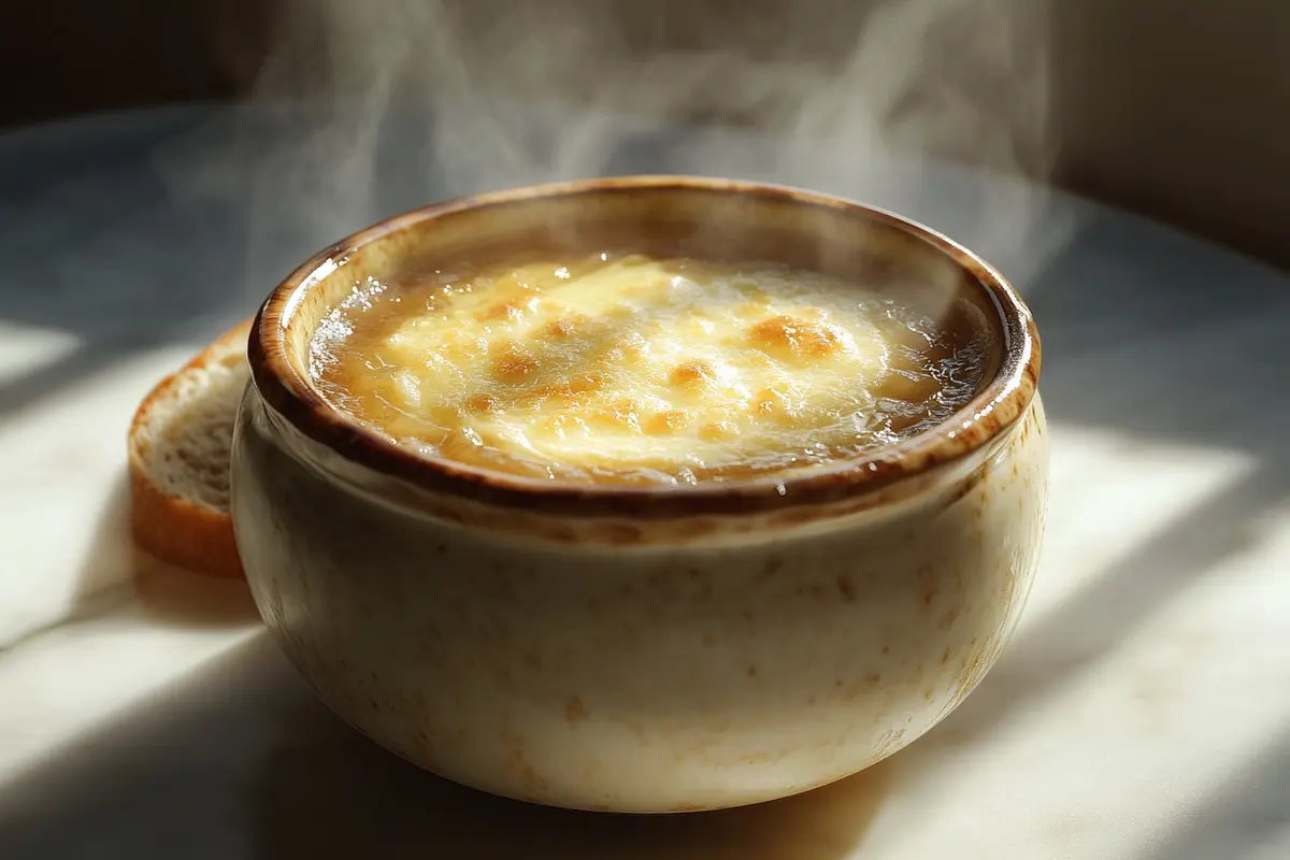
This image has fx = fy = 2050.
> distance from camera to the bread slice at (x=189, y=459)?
40.5 cm.
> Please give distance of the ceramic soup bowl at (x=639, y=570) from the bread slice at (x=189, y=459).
15.1 cm.
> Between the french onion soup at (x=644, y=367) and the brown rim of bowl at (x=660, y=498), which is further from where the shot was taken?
The french onion soup.
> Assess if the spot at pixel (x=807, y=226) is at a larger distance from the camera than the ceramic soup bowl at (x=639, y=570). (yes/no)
Yes.
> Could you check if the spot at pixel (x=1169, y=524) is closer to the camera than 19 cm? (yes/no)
No.
